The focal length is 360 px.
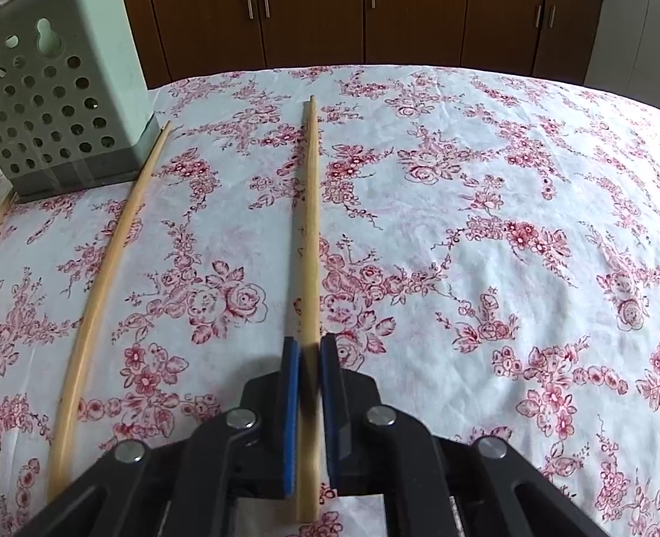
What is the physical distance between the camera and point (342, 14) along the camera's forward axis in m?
1.055

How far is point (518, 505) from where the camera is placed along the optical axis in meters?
0.051

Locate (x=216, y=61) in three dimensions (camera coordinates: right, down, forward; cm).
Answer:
(-41.0, -76.8, 112.9)

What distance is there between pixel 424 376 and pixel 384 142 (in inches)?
5.95

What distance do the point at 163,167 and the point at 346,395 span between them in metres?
0.188

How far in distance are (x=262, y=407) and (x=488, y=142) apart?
22.1cm

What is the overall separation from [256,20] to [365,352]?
130.1 centimetres

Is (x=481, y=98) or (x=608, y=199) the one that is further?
(x=481, y=98)

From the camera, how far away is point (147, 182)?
0.194 meters

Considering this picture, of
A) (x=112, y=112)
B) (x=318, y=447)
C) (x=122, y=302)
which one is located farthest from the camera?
(x=112, y=112)

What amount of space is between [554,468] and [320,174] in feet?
0.596

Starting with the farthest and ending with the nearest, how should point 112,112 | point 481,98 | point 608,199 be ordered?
point 481,98
point 608,199
point 112,112

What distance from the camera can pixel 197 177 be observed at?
198 mm

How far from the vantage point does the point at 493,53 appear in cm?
119.7

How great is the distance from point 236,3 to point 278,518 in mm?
1354

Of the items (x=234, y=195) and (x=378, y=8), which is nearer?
(x=234, y=195)

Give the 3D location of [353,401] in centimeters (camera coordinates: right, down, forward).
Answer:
(0.6, 3.5, 9.1)

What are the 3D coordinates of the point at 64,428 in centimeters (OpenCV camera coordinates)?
(-10.4, 6.5, 10.3)

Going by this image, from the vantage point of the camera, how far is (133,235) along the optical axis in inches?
6.68

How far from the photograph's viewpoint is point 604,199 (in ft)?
0.618

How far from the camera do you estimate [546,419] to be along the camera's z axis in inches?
4.26

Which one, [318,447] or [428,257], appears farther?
[428,257]

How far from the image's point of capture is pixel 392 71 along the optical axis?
295 millimetres
